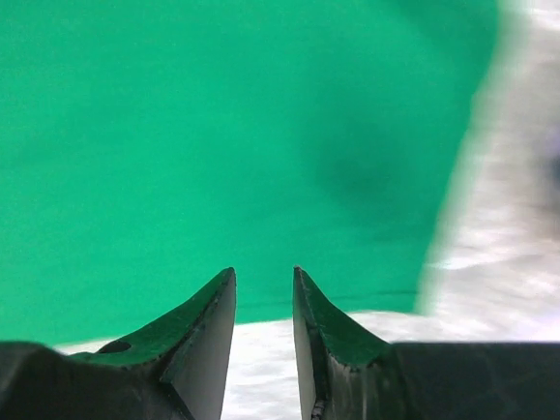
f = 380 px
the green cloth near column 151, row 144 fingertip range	113 millimetres.
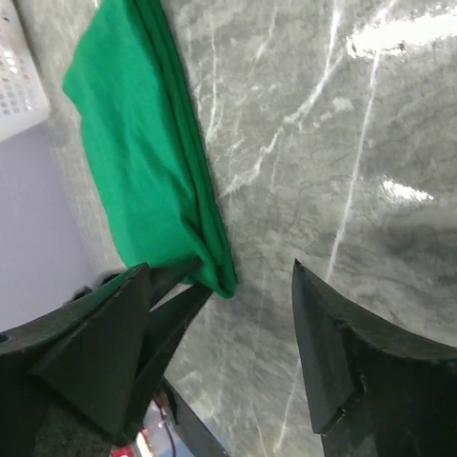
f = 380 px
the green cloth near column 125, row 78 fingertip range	169 millimetres.
